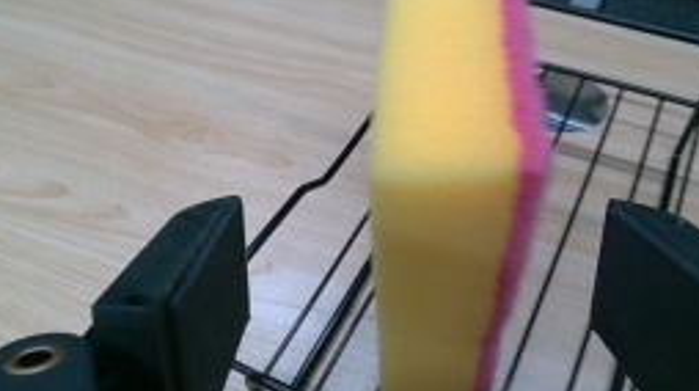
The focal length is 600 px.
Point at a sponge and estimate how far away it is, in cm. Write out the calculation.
Location: (460, 144)
Opposite edges: (370, 184), (540, 184)
Size in the image = 540 - 370 = 170 px
Actual size ≈ 2.8 cm
Depth = focal length × actual size / size in the image = 600 × 2.8 / 170 = 9.9 cm
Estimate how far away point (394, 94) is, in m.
0.11
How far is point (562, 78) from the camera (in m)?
0.33
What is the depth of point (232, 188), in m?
0.29
